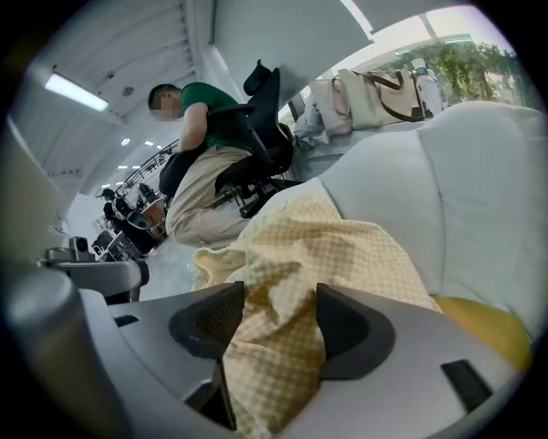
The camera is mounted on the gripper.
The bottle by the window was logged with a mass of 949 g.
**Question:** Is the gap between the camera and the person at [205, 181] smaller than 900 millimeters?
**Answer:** yep

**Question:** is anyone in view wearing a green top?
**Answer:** Yes, the seated person is wearing a green top.

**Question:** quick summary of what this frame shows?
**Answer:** A wide-angle gripper view of a yellow and white checkered cloth between the jaws, next to a pale padded surface, with a person in a green top seated in an office behind.

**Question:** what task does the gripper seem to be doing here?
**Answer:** Picking up or handling a checkered cloth.

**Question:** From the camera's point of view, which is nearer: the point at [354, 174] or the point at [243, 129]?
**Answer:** the point at [354, 174]

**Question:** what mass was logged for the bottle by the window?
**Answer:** The bottle's logged mass is 949 g.

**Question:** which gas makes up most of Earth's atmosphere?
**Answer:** Nitrogen makes up most of it, at about 78 percent.

